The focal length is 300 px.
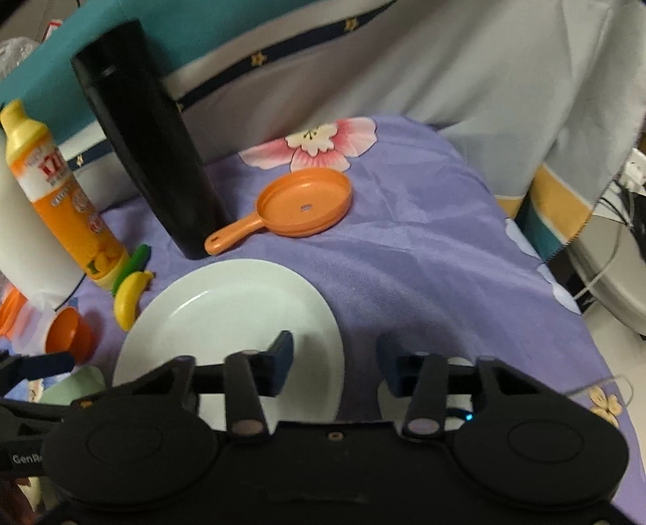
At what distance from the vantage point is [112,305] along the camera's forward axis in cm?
25.6

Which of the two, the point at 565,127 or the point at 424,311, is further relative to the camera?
the point at 565,127

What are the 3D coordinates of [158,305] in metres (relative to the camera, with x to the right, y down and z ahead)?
(-0.151, 0.034, 0.225)

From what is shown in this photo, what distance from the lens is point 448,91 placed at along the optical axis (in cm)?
31.6

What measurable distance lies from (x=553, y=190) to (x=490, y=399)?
344 mm

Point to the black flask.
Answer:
(149, 154)

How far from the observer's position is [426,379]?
7.6cm

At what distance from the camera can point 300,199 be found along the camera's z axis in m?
0.29

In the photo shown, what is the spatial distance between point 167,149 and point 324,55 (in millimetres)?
174

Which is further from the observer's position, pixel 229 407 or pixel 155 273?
pixel 155 273

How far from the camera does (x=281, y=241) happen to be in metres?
0.25

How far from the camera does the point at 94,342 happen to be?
0.755 ft

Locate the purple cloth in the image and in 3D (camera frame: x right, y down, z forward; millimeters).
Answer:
[424, 259], at (69, -6, 223)

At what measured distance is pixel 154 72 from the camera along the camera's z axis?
6.37 inches

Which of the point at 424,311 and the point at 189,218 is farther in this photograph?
the point at 189,218

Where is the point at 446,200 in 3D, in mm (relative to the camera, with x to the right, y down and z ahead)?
(106, -63, 266)

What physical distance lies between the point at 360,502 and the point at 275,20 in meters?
0.29

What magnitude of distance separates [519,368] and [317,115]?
0.33 m

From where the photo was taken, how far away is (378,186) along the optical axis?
0.29m
